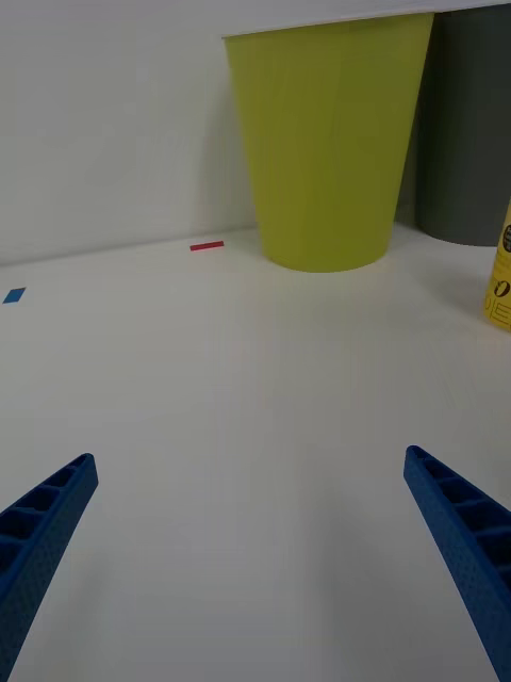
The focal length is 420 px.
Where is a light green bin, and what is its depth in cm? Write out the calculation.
Location: (324, 148)
Opposite edges: (328, 23), (361, 265)
Span in the image = √((361 - 328)² + (265 - 23)²) = 244 px
Actual span ≈ 23.1 cm
Distance = focal length · actual span / span in the image = 420 · 23.1 / 244 = 39.8 cm
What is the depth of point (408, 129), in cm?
41.6
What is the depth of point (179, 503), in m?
0.243
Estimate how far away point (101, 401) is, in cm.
33.3
